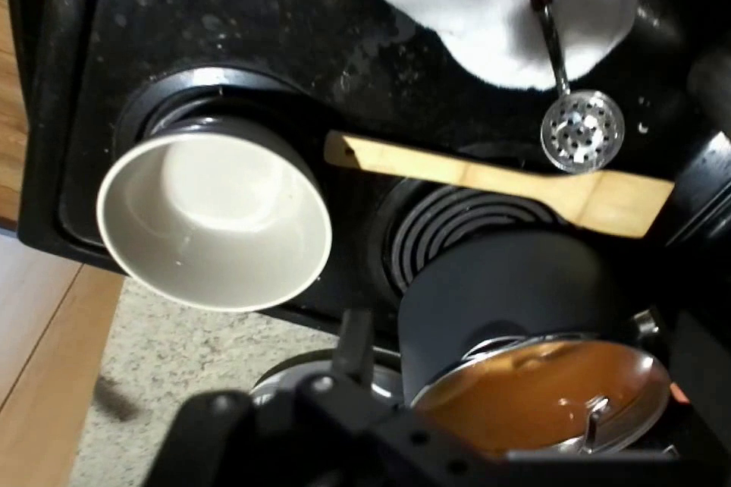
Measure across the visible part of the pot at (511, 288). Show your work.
Real size ≈ 19.3 cm
Edge pixels: (397, 331), (608, 268)
Apparent size = √((608 − 397)² + (331 − 268)²) = 220 px
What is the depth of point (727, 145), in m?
0.47
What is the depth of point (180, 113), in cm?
41.4
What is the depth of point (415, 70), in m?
0.42
